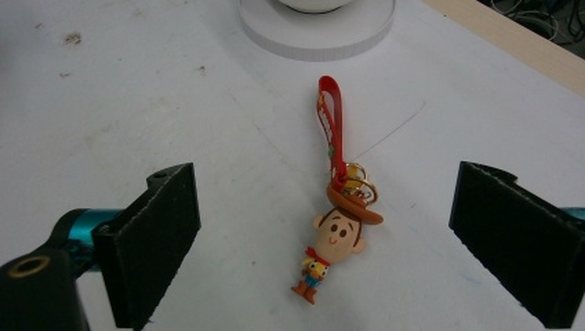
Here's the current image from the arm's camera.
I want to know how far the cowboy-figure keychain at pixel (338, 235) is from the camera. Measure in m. 0.182 metres.
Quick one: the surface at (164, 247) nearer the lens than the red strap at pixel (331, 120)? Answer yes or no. Yes.
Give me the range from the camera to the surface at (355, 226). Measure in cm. 18.5 centimetres.
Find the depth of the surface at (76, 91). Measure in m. 0.282 metres.
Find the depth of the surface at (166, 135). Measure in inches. 9.9 inches.
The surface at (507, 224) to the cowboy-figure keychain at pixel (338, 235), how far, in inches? 4.5 inches.
